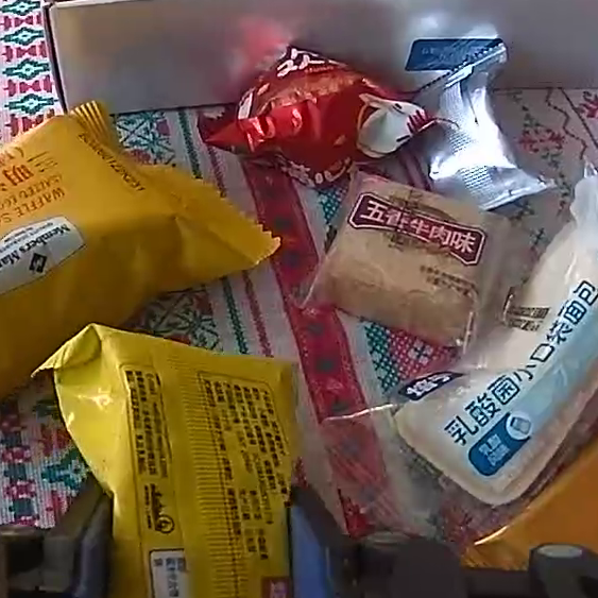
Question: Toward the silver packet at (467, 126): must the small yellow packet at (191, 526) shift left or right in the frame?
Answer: right

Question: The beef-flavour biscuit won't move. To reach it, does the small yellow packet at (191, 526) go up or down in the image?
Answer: up

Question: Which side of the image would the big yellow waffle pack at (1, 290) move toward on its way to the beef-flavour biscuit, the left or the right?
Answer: right

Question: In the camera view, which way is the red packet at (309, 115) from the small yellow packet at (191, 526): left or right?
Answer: right

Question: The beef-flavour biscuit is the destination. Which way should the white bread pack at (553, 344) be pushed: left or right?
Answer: left

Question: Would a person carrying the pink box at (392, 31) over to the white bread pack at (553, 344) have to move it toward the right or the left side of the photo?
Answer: right

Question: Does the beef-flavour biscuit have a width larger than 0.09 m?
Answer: No.

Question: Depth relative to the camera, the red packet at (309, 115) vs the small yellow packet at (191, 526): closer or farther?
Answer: farther

